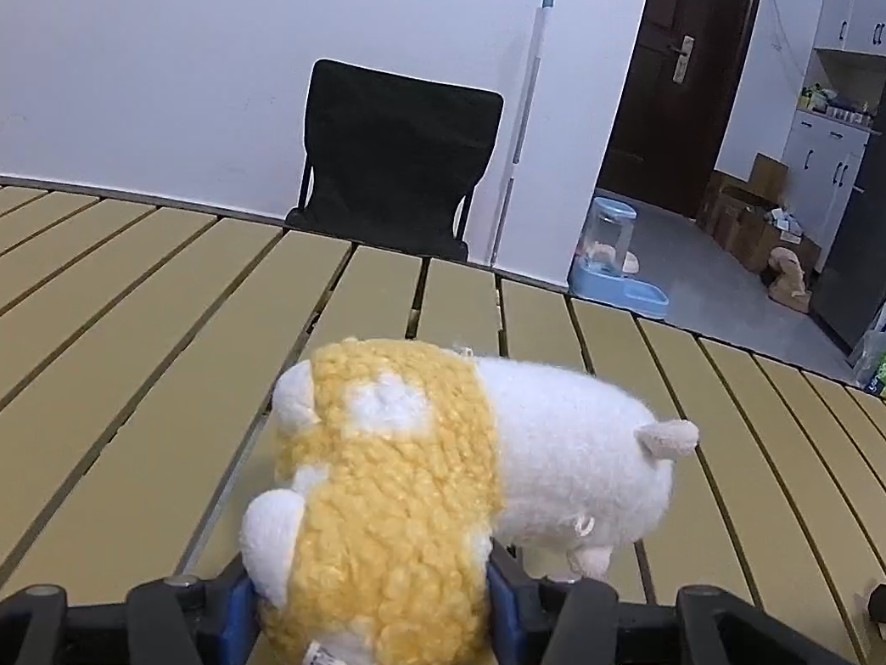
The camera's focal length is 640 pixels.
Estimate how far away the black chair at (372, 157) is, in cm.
122.7
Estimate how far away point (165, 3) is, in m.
1.44
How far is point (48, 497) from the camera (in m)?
0.23
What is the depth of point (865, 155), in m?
2.14
